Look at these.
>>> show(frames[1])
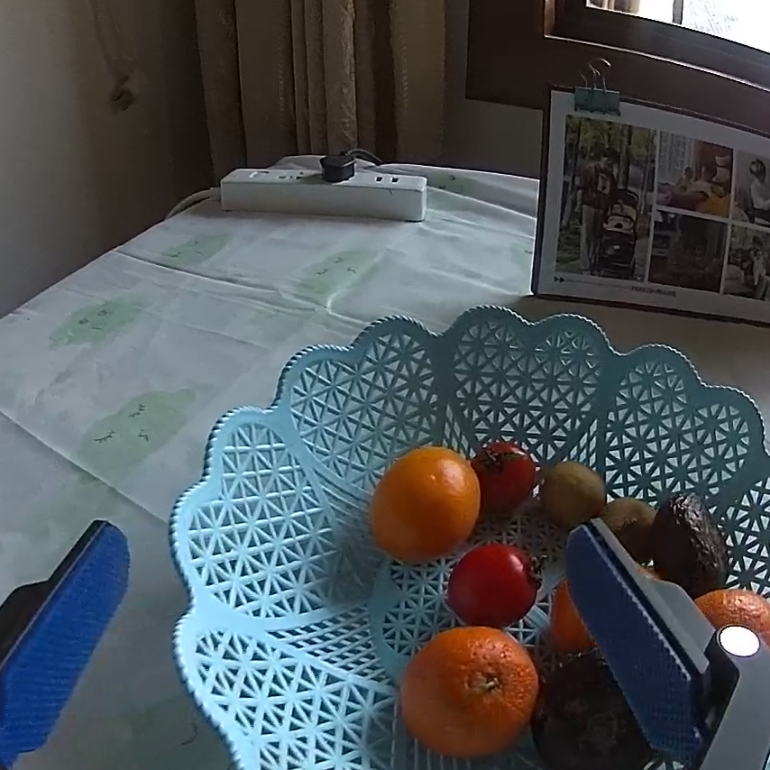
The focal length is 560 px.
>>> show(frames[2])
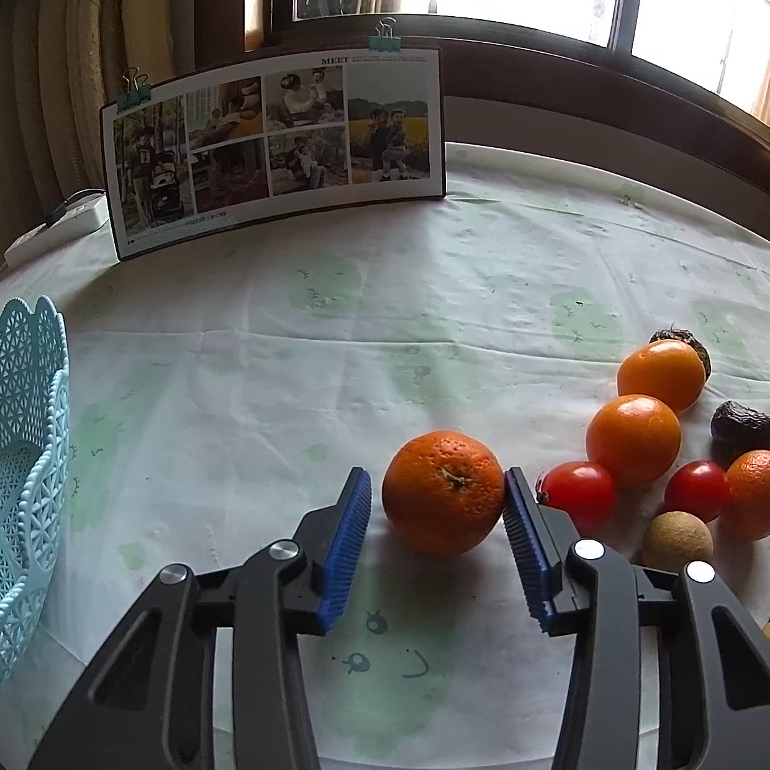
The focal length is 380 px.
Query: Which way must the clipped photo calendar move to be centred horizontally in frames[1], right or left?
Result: left
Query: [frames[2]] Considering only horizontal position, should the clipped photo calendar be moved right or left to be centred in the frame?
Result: right
